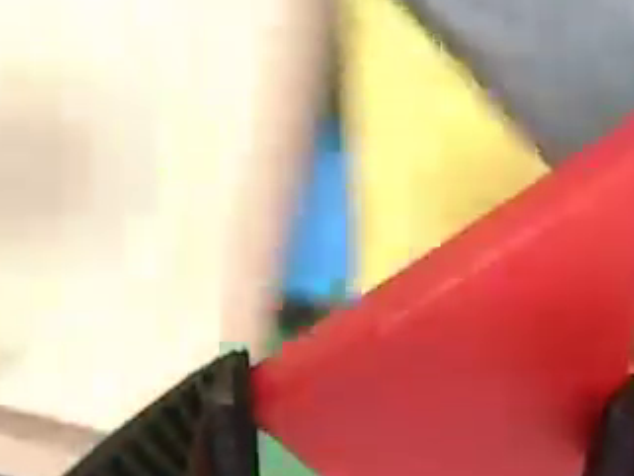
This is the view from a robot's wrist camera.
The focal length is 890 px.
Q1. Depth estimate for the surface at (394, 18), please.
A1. around 16.5 cm

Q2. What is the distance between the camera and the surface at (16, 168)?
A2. around 17.7 cm

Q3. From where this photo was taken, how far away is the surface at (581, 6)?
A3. around 16.9 cm

